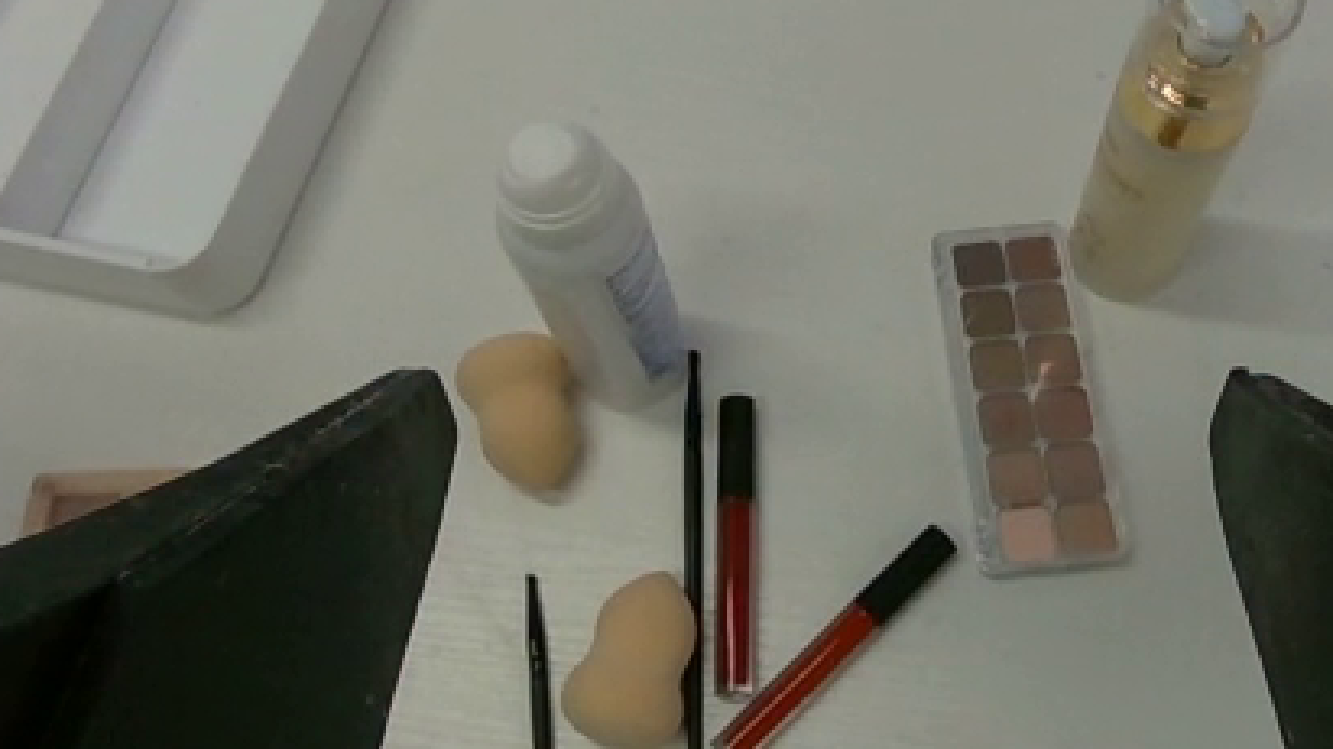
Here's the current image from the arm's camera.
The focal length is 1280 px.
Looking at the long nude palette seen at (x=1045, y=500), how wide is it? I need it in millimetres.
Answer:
About 51 mm
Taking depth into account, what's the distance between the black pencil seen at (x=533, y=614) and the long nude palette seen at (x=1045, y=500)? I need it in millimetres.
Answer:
About 180 mm
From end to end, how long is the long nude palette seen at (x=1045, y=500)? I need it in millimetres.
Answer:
About 129 mm
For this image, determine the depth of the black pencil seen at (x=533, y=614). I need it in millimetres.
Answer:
About 433 mm
